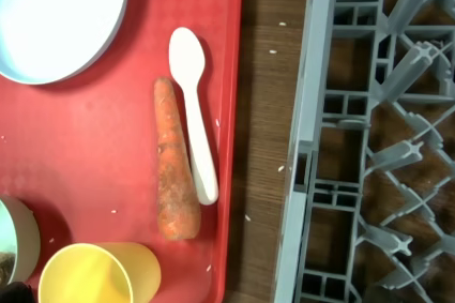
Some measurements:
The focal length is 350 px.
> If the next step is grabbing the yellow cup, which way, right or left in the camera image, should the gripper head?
left
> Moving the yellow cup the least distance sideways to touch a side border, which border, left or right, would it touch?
left
